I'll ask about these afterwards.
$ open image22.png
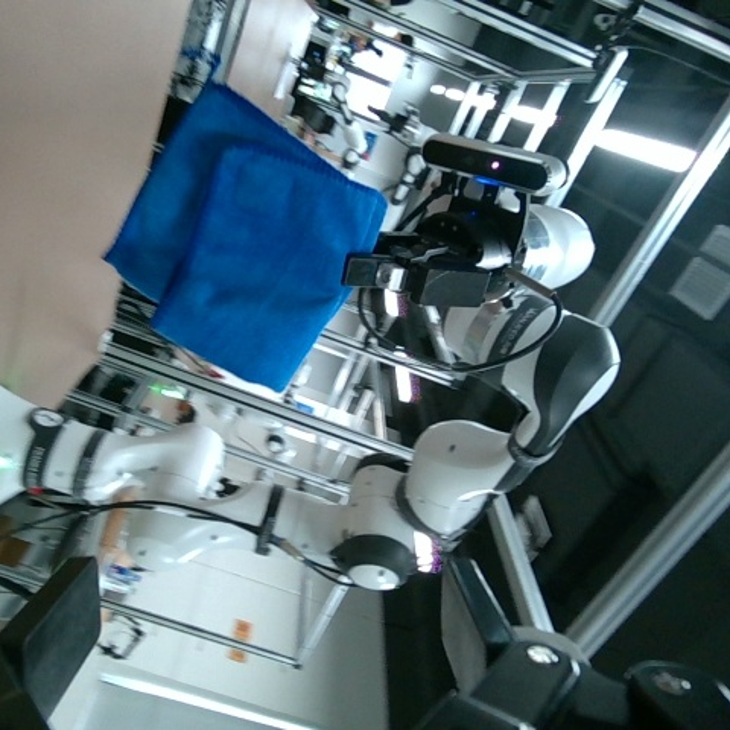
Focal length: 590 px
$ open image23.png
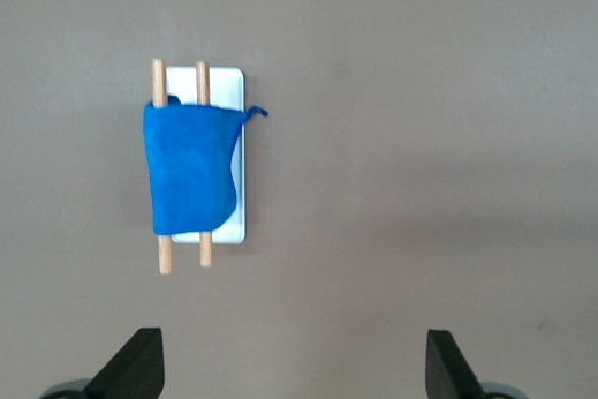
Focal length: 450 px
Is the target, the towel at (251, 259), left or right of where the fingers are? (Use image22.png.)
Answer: left
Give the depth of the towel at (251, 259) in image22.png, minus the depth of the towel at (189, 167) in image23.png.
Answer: -3.3 inches
